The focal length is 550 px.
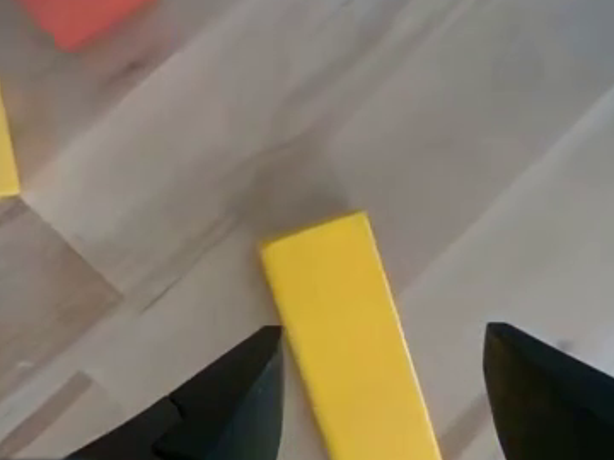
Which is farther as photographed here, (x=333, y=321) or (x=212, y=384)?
(x=333, y=321)

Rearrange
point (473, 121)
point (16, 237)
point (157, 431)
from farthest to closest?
point (473, 121), point (16, 237), point (157, 431)

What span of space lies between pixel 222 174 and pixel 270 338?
65 mm

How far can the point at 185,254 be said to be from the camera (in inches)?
5.97

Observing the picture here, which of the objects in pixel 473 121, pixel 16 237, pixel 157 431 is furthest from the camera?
pixel 473 121

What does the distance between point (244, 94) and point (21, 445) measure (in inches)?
4.35

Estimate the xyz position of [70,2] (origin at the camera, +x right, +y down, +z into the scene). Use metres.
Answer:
(-0.048, -0.047, 0.118)

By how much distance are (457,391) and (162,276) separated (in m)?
0.096

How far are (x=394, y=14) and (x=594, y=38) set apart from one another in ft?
0.218

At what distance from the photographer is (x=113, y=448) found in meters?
0.062

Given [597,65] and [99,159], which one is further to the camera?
[597,65]

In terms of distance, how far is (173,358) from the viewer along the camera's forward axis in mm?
153

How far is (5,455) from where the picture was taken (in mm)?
146

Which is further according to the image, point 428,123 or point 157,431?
point 428,123

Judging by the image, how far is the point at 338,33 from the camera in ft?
0.510

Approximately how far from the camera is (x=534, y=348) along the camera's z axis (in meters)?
0.089

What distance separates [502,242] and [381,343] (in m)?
0.053

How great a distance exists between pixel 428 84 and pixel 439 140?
0.054 feet

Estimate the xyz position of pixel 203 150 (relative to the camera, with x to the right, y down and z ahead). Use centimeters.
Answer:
(-2.7, -2.1, 15.1)

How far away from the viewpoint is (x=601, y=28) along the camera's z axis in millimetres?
171

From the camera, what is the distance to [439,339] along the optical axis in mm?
167

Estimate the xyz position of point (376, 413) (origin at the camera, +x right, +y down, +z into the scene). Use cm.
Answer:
(1.9, 5.0, 14.9)

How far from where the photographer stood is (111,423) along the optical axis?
0.151 meters
